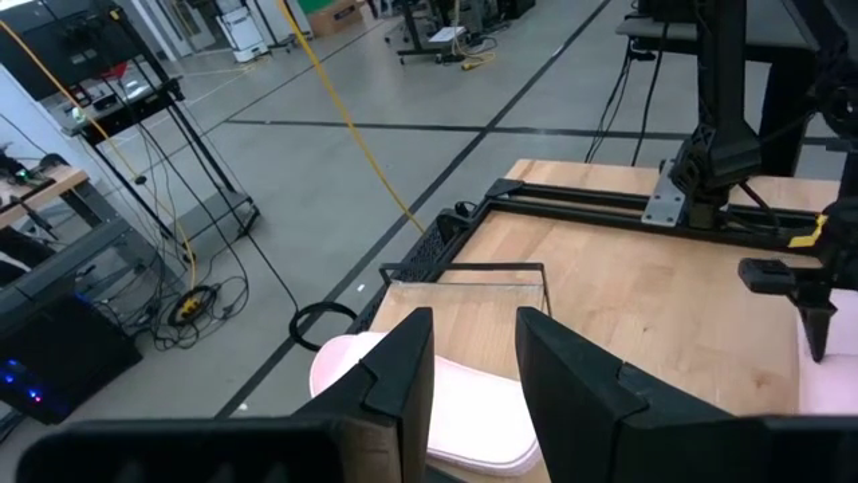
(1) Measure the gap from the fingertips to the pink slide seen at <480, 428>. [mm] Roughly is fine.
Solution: 442 mm
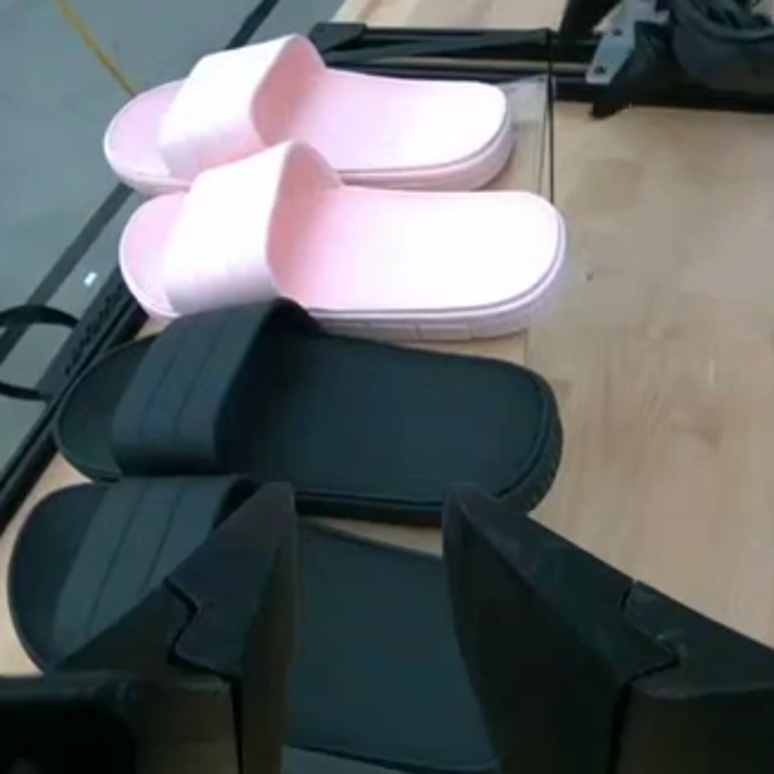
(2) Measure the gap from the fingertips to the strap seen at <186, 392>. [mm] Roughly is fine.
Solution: 228 mm
